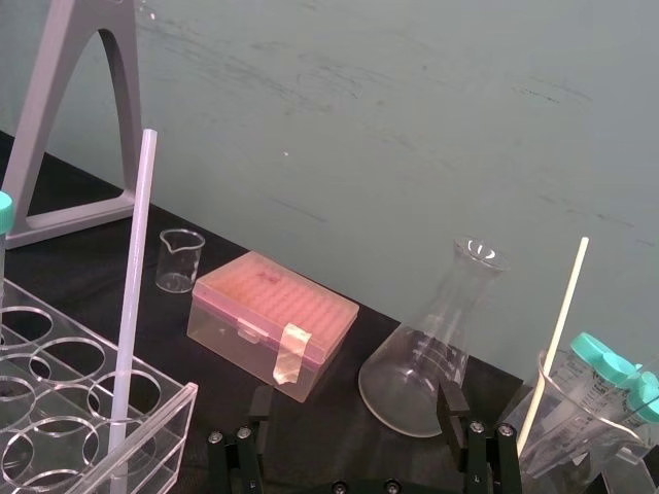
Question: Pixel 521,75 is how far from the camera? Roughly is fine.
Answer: 56cm, roughly.

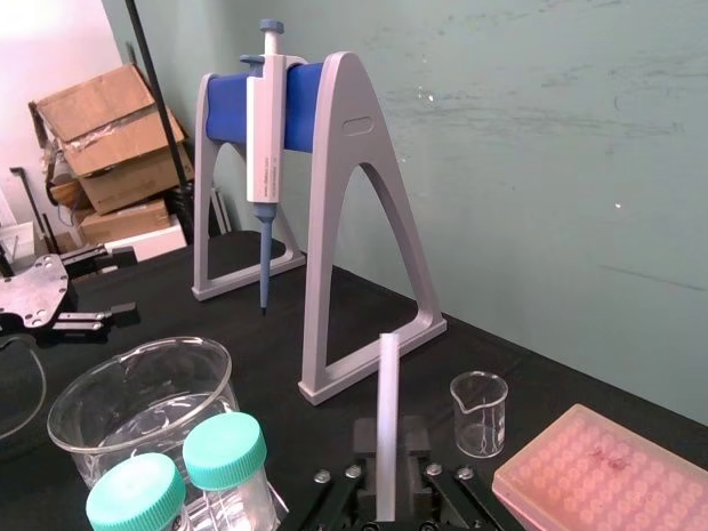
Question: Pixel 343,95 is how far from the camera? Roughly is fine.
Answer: 33cm, roughly.

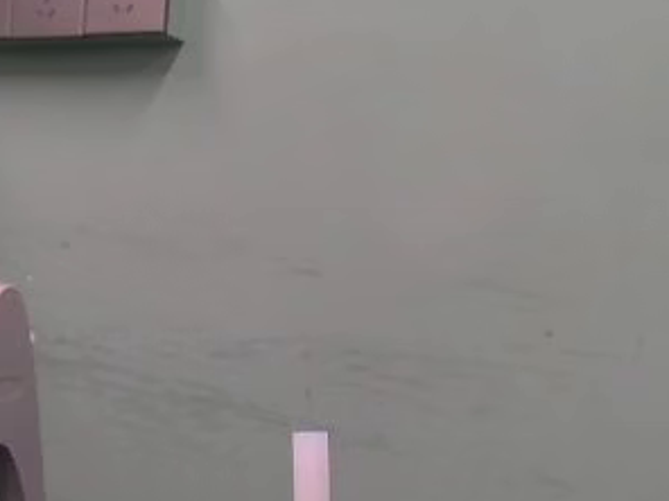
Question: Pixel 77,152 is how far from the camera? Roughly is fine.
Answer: 85cm, roughly.

